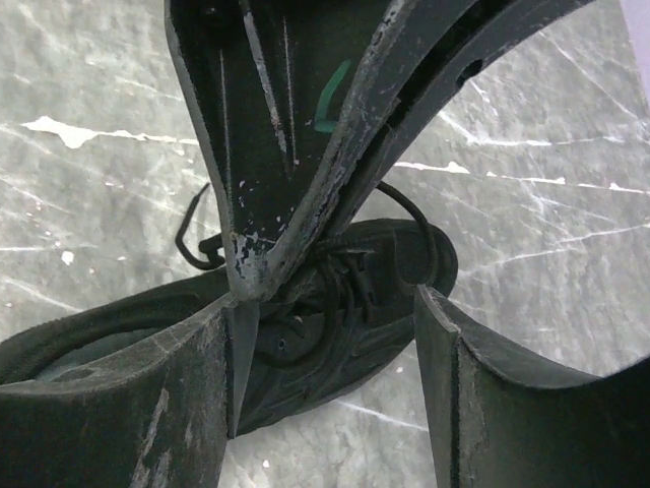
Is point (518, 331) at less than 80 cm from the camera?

Yes.

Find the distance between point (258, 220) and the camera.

11.3 cm.

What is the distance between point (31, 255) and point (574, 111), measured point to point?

49.3 cm.

